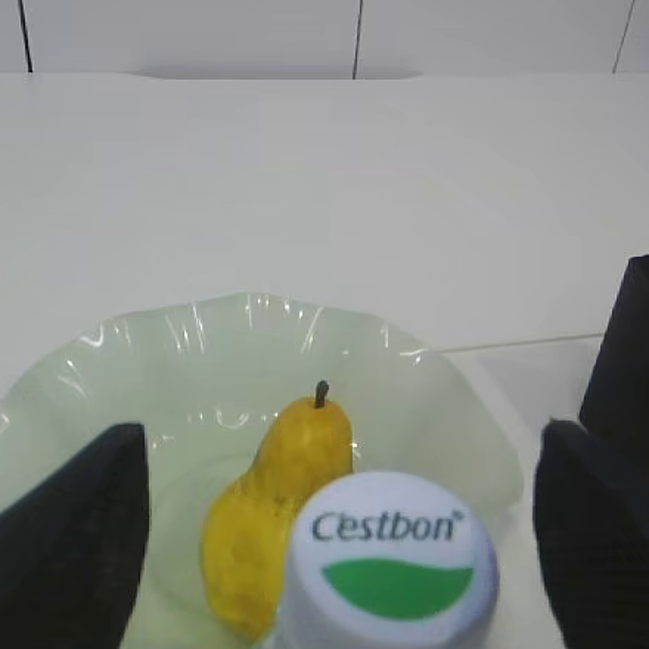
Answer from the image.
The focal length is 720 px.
1. lateral delta fingertips to the bottle
Use a full sentence.
The lateral shift required before the jaws line up with the bottle is 0.7 cm right.
2. how far sideways is the yellow pear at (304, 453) from the tool tip
Use a full sentence.
The side-to-side move that centers the gripper on the yellow pear is 1.2 cm left.
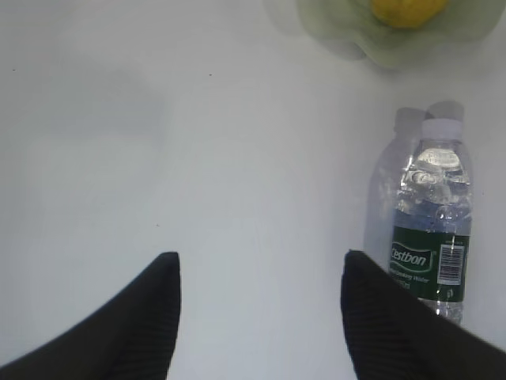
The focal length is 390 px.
3. lateral delta fingertips to the pale green plate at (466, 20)
Use a full sentence.
The lateral shift required before the jaws line up with the pale green plate is 19.4 cm right.
4. how far sideways is the bottle from the tool tip
Use a full sentence.
The side-to-side move that centers the gripper on the bottle is 14.1 cm right.
